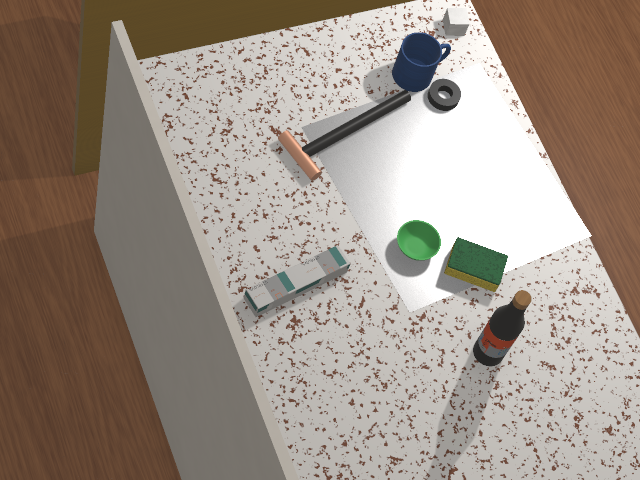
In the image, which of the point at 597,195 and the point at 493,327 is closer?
the point at 493,327

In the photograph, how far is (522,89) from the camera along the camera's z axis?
406.1 centimetres

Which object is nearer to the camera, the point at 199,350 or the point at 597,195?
the point at 199,350

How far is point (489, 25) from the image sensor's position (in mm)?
4145

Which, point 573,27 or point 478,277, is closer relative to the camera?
point 478,277

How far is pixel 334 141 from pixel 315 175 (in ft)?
0.301

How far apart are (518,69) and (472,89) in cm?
97.1

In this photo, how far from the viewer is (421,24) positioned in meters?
3.213

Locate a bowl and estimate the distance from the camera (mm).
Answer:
(418, 240), 2957 mm

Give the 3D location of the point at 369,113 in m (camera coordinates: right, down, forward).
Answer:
(0.099, -0.252, 3.052)

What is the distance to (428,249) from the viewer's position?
9.678 feet

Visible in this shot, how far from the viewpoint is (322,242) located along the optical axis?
2.924 meters

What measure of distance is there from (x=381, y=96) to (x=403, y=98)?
0.050 meters

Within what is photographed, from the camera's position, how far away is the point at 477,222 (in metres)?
3.004

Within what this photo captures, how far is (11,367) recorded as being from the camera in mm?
3448

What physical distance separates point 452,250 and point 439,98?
354 millimetres

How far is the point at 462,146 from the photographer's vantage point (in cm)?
308.3

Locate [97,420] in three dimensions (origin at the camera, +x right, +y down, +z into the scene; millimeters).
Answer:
(-498, 404, 3423)
